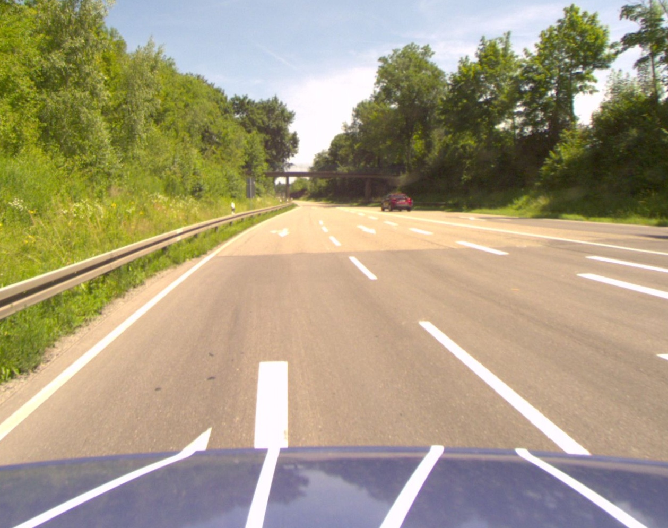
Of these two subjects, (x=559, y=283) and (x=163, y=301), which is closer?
(x=163, y=301)

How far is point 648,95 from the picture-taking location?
100 ft

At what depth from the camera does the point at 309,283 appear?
9299 mm

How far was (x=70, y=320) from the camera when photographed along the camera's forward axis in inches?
224

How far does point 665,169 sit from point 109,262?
27855 mm

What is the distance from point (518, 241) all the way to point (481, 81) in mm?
31549

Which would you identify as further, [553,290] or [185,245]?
[185,245]

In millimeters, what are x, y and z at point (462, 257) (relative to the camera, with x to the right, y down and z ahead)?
(2998, -218, 12237)

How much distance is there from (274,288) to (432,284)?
285 cm

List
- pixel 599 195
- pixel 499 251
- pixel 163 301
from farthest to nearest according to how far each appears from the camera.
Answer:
1. pixel 599 195
2. pixel 499 251
3. pixel 163 301

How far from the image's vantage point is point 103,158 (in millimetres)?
21154

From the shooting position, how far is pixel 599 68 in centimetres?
3766

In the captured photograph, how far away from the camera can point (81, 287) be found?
20.4 feet

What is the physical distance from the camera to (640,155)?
27.5 metres

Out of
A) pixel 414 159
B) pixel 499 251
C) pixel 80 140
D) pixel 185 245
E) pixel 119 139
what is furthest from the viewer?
pixel 414 159

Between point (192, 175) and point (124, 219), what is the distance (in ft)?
59.5

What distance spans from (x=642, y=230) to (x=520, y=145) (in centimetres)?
2225

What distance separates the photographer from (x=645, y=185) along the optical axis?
2721 centimetres

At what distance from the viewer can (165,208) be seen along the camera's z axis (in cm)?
2581

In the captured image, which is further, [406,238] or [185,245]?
[406,238]

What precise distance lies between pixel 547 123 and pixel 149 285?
119ft

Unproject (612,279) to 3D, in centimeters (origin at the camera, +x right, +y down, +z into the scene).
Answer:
(483, 21, 937)

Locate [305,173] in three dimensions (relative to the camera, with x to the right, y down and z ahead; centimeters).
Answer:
(-509, -1505, 7865)
